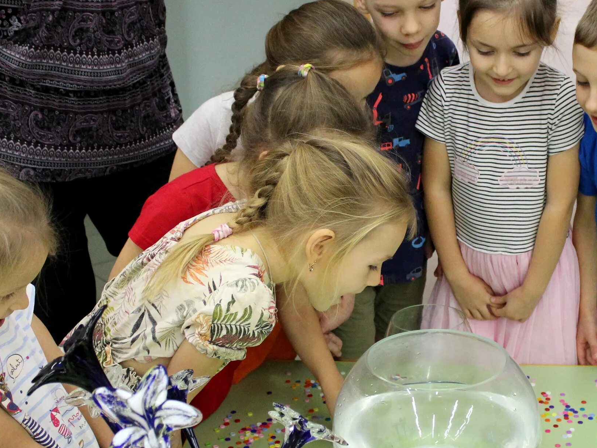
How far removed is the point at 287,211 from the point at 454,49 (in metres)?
0.82

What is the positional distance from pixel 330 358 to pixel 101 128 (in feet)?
2.05

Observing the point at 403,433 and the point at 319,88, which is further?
the point at 319,88

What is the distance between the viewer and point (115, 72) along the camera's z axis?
1582 mm

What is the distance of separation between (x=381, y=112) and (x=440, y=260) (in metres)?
0.31

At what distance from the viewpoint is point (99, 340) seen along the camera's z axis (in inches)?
46.4

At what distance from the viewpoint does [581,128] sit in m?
1.55

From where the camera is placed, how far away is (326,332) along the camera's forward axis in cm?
156

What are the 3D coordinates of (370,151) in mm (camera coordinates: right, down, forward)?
(92, -91, 1128)

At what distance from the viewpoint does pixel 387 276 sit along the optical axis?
5.73 ft

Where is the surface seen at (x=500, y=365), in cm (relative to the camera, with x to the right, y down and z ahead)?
(24, 17, 103)

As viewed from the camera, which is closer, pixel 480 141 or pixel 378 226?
pixel 378 226

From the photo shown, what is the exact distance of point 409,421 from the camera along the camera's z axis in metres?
1.05

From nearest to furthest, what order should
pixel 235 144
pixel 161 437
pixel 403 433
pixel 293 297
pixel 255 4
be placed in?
pixel 161 437 → pixel 403 433 → pixel 293 297 → pixel 235 144 → pixel 255 4

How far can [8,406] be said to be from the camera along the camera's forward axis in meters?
1.13

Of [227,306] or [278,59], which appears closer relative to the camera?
[227,306]

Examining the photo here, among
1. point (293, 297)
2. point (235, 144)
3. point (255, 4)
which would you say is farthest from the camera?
point (255, 4)

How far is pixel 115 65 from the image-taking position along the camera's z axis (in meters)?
1.58

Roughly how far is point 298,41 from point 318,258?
522mm

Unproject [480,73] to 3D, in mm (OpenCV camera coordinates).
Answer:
(323, -268, 1573)

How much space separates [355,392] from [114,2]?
2.81ft

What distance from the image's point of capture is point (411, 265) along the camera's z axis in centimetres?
176

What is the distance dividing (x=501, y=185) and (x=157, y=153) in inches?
25.2
